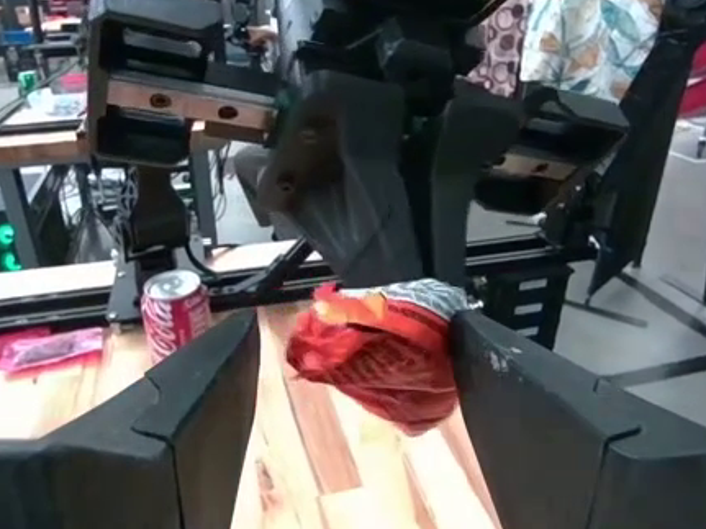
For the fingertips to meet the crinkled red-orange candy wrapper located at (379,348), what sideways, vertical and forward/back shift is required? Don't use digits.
right: four millimetres, down: four millimetres and forward: three millimetres
